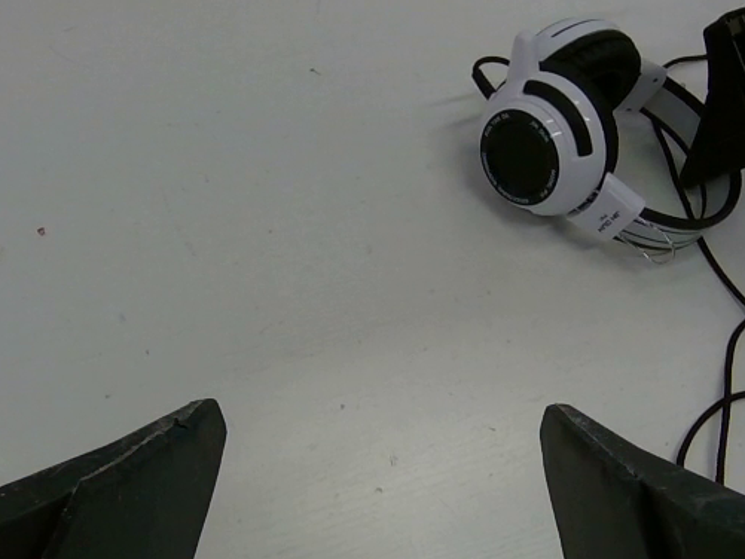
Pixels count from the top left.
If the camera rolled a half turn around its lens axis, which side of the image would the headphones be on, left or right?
Left.
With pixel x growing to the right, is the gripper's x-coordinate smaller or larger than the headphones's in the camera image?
Smaller.
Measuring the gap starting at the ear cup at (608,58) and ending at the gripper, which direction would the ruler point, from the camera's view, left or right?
Left.
